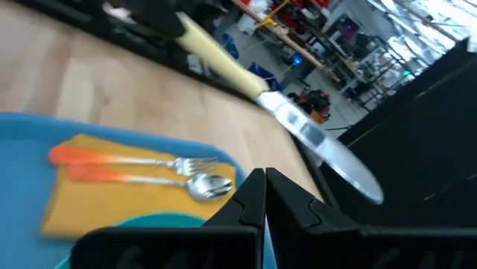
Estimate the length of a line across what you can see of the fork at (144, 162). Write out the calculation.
Physical size ≈ 20.1 cm
Edge pixels: (49, 154), (214, 168)
Size in pixels = √((214 - 49)² + (168 - 154)²) = 166 px
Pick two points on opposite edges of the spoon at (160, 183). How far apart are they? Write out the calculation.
Physical size ≈ 19.0 cm
Edge pixels: (71, 177), (231, 188)
Size in pixels = √((231 - 71)² + (188 - 177)²) = 160 px
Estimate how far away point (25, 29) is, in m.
0.33
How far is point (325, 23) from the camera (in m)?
4.40
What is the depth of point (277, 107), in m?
0.18
